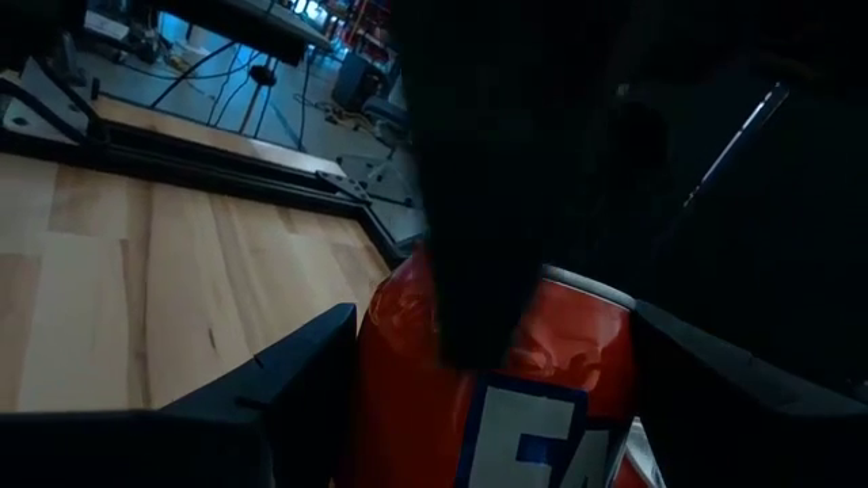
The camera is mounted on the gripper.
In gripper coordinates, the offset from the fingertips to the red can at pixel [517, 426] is 0.00 metres to the right, 0.00 metres down and 0.03 metres back.
